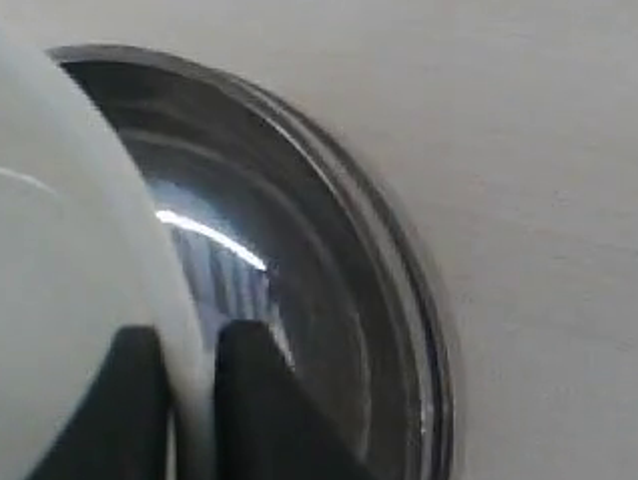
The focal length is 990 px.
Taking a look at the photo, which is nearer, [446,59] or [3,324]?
[3,324]

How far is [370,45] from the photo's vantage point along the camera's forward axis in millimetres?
262

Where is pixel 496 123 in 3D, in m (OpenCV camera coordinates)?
(0.044, -0.029, 0.251)

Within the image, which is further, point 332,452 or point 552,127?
point 552,127

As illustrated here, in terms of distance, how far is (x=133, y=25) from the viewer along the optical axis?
0.284 meters

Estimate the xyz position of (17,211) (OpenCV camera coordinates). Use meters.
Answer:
(-0.046, -0.004, 0.149)

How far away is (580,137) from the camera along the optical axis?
0.245 m

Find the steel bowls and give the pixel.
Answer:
(330,276)

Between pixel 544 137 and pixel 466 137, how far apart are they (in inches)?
0.72

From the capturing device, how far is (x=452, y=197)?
0.254m

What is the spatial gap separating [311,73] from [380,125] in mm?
24

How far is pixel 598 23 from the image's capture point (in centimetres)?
24.5

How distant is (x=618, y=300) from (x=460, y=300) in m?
0.036

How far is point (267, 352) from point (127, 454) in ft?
0.085

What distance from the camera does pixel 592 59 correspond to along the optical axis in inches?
9.64

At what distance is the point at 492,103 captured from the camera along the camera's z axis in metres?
0.252

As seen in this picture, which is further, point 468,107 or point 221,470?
point 468,107

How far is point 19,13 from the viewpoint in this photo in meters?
0.297
